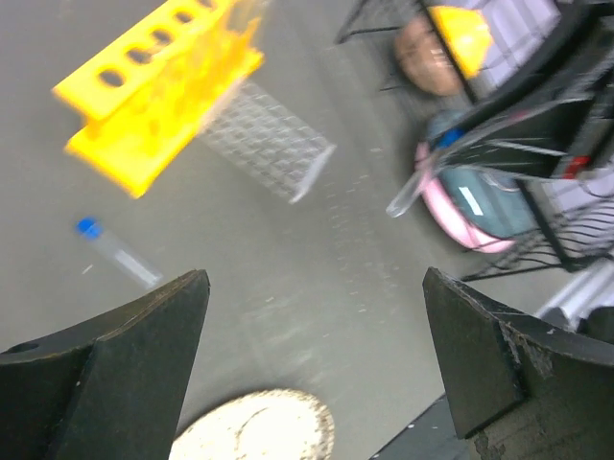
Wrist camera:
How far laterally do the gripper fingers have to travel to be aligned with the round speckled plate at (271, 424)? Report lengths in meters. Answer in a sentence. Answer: The off-center distance of the round speckled plate at (271, 424) from the gripper centerline is 0.038 metres left.
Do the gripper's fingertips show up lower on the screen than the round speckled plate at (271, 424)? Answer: No.
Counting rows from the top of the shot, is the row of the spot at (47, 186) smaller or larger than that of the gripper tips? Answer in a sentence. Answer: The row number is smaller for the spot at (47, 186).
